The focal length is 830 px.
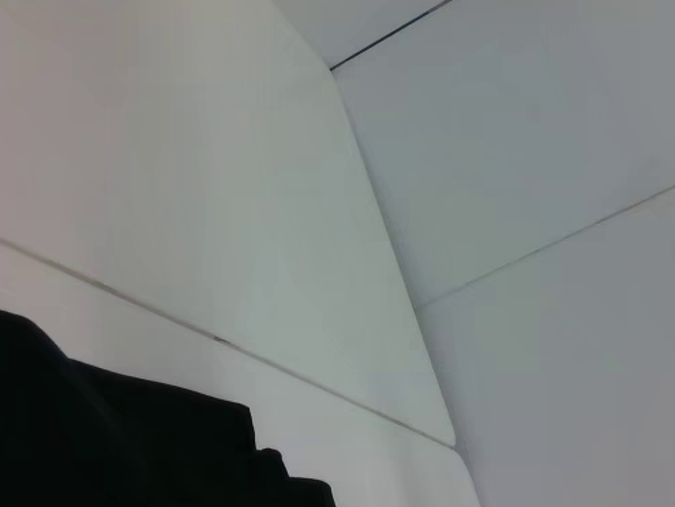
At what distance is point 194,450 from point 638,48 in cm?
74.8

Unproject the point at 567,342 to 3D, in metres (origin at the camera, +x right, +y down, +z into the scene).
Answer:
(0.248, 0.096, 0.889)

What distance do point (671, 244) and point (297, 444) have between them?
1.654ft

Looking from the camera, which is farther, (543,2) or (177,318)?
(543,2)

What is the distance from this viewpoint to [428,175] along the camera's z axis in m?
1.049

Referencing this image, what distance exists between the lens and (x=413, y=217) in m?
1.040

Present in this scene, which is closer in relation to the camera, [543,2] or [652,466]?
[652,466]

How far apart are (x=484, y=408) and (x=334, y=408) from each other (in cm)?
31.3

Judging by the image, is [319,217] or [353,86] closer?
[319,217]

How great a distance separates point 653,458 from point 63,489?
63.5 centimetres

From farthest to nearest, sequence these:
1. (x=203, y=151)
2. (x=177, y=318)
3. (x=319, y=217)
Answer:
1. (x=319, y=217)
2. (x=203, y=151)
3. (x=177, y=318)

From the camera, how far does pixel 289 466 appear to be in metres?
0.540

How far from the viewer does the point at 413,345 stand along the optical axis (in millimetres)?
929

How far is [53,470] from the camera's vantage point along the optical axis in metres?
0.344

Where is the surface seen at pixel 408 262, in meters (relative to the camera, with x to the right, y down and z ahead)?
(0.088, 0.011, 1.023)

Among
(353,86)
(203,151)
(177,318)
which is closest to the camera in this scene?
(177,318)

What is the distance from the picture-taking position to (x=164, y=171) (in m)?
0.578

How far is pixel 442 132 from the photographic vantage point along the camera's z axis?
1060 mm

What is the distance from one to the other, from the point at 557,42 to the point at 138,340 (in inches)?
29.17

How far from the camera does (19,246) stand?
0.404 meters

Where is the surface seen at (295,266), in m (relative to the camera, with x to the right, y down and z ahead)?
(-0.036, 0.011, 0.716)

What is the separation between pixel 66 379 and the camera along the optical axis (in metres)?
0.362

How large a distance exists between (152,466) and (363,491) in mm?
261
